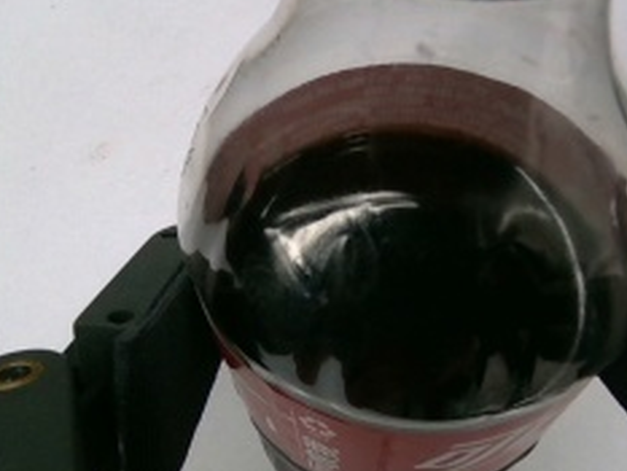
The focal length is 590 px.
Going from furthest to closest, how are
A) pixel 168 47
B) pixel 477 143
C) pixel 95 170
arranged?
pixel 168 47, pixel 95 170, pixel 477 143

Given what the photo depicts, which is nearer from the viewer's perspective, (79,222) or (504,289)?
(504,289)

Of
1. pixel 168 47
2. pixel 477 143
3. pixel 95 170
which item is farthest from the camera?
pixel 168 47

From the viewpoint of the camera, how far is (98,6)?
0.333 m

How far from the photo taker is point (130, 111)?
0.923 feet

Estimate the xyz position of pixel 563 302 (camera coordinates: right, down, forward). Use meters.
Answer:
(0.029, 0.008, 0.064)

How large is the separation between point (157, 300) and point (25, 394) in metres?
0.020

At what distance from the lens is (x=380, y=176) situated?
6.4 cm

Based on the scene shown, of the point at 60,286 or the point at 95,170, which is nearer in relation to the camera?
the point at 60,286

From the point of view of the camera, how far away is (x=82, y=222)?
0.244m

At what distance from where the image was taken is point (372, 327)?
6.4 centimetres

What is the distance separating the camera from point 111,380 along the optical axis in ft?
0.249

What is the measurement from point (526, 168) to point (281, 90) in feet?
0.096

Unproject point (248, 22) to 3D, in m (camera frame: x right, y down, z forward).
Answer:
(-0.034, -0.114, 0.319)

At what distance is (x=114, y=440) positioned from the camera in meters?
0.077

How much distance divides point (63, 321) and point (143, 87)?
127mm

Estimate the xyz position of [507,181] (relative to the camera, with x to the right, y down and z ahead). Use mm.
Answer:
(21, -6, 62)

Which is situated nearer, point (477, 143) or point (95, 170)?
point (477, 143)

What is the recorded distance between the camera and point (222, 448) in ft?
0.611

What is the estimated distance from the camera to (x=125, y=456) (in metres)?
0.076

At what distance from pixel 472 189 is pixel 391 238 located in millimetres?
10

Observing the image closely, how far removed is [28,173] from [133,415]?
0.216 meters
